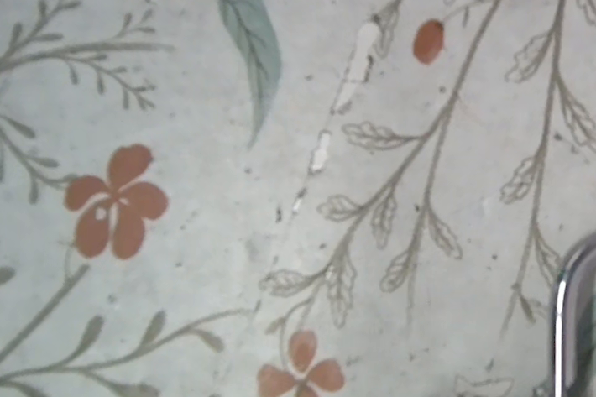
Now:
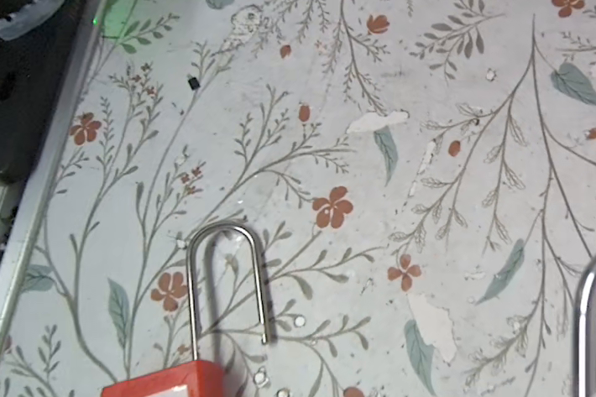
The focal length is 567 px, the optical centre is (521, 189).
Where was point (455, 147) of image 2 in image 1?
[431, 38]
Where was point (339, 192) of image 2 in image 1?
[132, 161]
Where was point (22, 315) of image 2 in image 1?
out of view
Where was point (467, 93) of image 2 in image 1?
out of view
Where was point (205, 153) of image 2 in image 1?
out of view
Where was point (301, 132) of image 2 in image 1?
out of view
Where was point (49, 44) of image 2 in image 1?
moved
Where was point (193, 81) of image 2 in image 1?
out of view
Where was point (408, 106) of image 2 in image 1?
out of view
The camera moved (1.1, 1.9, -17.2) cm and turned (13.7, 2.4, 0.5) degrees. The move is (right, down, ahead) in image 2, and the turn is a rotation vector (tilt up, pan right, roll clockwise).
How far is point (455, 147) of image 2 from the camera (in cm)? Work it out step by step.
Match in image 1: (431, 38)
Lens distortion: small, but non-square pixels can throw off triangulation
Depth by eye ≈ 28.2 cm
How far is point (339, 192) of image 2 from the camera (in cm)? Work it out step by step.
Match in image 1: (132, 161)
Lens distortion: small
Without the rotation = (132, 161) rotated by (-13.7, -2.4, -0.5) degrees = (89, 303)
Disparity in x = 89 − 339 = -250 px
Pixels from centre = 89 − 521 = -432 px
Depth = (focal length × move right − pixels from centre × move ahead) ÷ disparity = (567 × 1.1 − (-432) × (-17.2)) ÷ (-250) = (623.7 − 7430.4) ÷ (-250) = -6806.7 ÷ (-250) = 27.2 cm
